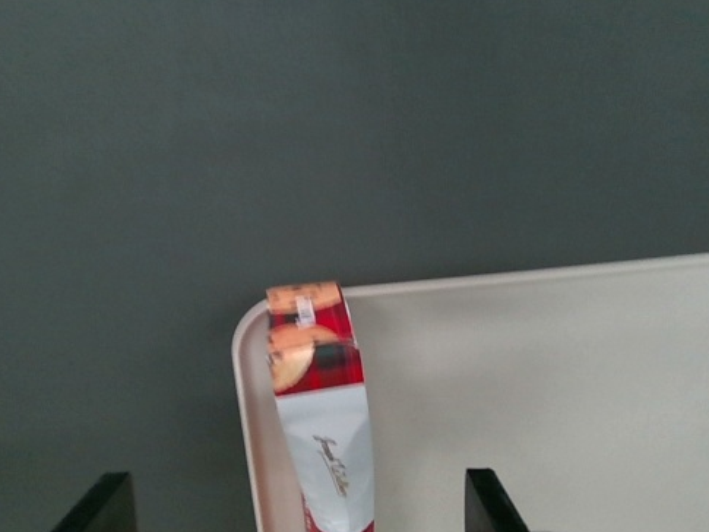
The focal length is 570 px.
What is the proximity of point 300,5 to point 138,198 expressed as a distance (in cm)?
12.2

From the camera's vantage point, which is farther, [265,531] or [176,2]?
[265,531]

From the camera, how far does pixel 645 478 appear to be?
1.165ft

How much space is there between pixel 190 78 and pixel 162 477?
0.712 feet

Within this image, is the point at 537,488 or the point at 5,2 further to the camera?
the point at 537,488

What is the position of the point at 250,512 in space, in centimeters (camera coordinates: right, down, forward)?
(-6.2, 14.6, 32.7)

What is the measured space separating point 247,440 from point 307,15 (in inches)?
8.67

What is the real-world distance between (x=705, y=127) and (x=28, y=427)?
40.1cm

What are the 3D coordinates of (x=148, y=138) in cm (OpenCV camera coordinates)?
(-10.1, -6.2, 27.5)

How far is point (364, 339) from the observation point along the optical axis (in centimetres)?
31.0

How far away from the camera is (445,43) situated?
28.5 centimetres

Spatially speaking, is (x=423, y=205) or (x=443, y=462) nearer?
(x=423, y=205)

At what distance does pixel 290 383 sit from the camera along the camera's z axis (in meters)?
0.214

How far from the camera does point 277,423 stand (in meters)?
0.310

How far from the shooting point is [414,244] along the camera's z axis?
0.305m

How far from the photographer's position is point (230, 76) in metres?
0.274

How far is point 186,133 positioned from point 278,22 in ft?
0.225

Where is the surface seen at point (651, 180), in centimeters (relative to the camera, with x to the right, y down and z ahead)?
(16.1, -4.6, 31.5)

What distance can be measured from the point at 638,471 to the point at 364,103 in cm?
28.0

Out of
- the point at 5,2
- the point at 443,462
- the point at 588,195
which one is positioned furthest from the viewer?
the point at 443,462

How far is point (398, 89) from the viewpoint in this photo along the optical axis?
287mm

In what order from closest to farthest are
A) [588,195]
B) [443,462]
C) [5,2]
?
[5,2] < [588,195] < [443,462]

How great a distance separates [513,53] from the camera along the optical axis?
0.952 ft
